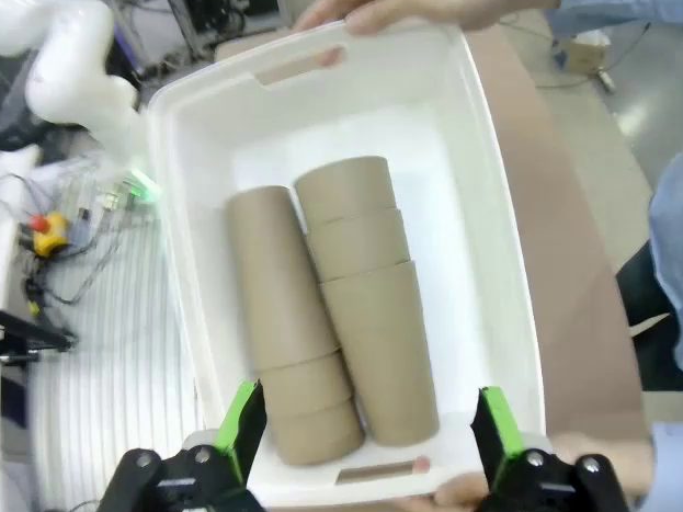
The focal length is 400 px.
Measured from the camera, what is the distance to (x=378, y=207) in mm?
252

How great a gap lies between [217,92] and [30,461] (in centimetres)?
83.0

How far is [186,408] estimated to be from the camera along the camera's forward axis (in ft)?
1.960

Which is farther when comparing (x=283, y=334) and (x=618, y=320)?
(x=618, y=320)

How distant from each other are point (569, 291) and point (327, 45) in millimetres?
448

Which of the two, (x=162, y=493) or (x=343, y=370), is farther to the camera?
(x=343, y=370)

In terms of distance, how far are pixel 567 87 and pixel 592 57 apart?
0.267 m

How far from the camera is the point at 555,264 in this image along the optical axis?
0.500 m

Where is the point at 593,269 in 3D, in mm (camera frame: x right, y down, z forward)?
(368, 17, 492)

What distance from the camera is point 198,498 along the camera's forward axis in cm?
8.2

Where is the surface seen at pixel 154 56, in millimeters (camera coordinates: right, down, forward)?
(-1177, -1265, 2060)

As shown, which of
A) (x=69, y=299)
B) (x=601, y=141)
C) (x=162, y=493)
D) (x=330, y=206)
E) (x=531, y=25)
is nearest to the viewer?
(x=162, y=493)

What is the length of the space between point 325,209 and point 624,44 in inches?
125.12

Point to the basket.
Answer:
(490, 211)

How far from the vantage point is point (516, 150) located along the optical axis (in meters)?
0.577

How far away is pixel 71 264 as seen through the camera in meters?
0.719

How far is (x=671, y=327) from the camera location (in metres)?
0.545

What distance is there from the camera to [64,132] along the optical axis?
6.059 ft
